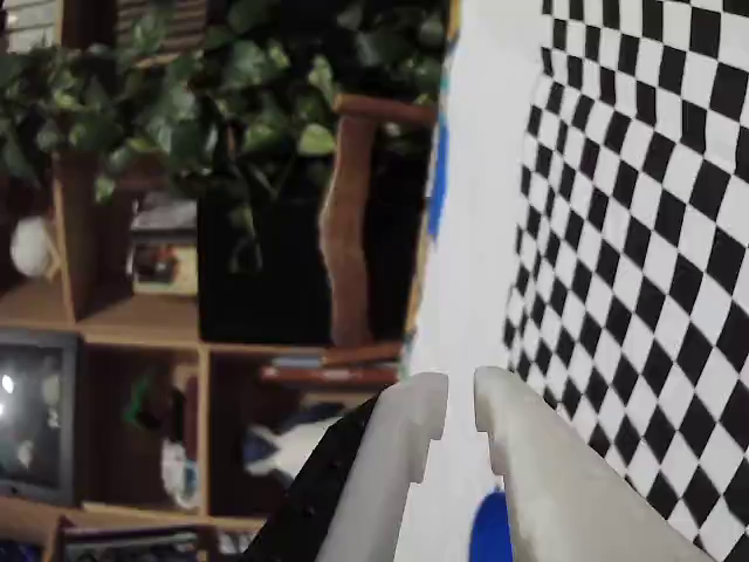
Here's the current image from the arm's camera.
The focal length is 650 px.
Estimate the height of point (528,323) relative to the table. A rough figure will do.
It's 0.00 m up.
